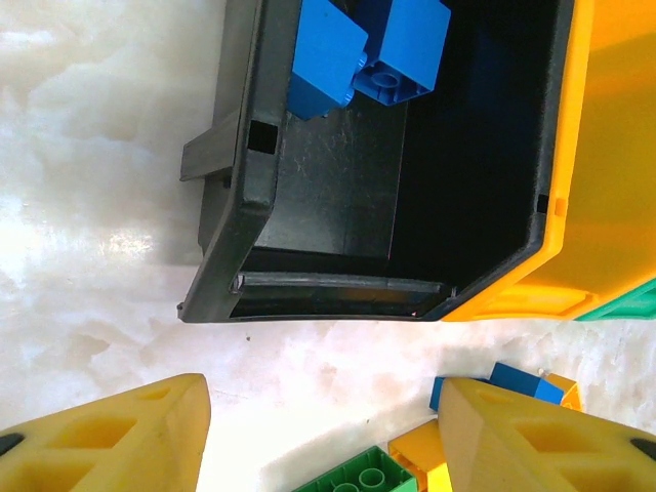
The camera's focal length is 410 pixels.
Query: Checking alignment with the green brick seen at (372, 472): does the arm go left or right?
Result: right
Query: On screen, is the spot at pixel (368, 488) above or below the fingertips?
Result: below
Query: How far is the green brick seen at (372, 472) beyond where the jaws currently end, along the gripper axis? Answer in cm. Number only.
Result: 6.6
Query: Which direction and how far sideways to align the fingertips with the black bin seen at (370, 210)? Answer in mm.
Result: right by 23
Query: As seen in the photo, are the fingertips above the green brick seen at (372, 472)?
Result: yes
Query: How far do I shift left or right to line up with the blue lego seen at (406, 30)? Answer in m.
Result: right by 0.034
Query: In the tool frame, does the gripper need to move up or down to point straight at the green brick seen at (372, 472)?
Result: down
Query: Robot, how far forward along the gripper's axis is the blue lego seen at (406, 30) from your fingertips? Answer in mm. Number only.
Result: 121
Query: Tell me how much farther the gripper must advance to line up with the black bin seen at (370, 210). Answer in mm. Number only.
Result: 124
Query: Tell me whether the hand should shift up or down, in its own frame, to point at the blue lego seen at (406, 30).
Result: up
